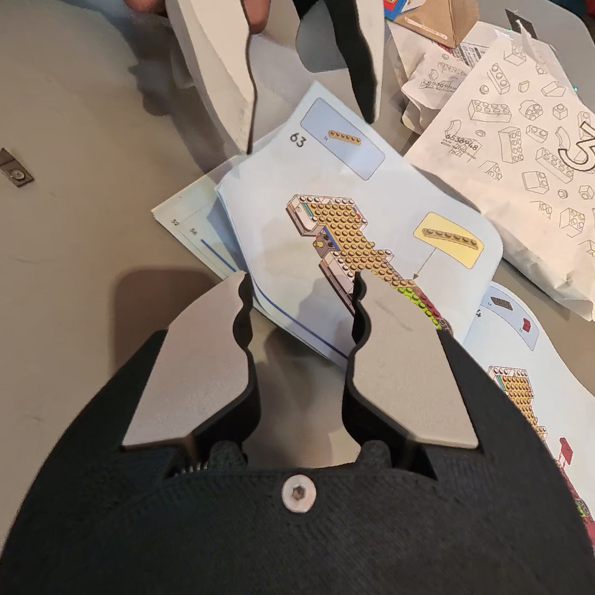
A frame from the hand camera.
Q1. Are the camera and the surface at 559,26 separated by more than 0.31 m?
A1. Yes

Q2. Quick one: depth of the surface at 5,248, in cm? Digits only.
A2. 13.6

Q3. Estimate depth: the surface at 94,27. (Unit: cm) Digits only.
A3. 18.5

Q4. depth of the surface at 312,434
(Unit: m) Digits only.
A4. 0.151

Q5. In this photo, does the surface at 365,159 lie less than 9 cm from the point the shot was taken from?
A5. No

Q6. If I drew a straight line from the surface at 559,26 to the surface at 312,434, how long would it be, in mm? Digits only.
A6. 666

